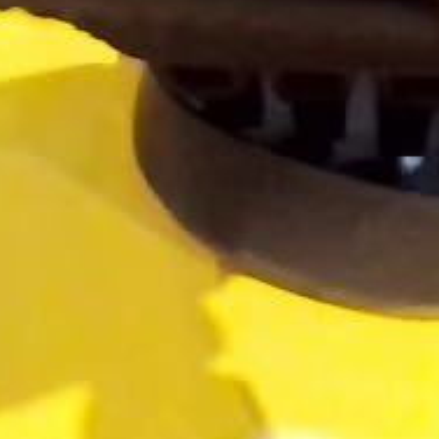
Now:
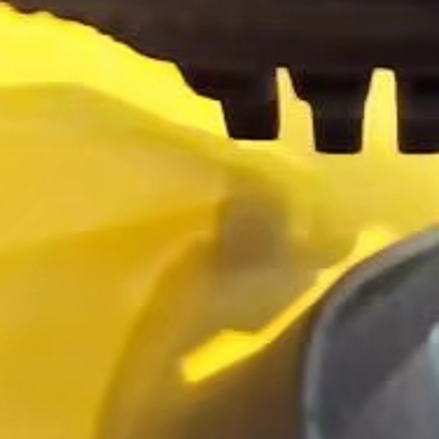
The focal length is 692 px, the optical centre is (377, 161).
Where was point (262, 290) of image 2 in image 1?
hidden
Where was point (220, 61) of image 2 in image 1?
on the gripper
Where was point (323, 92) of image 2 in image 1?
on the gripper
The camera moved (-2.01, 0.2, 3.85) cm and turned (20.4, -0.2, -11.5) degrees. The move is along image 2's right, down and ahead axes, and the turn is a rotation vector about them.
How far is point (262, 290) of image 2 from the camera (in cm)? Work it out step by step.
Match in image 1: hidden, so can't triangulate
Depth by eye ~ 16.0 cm
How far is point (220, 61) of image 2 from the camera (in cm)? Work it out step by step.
Match in image 1: it moves with the camera, so can't triangulate
Depth by eye ~ 7.6 cm
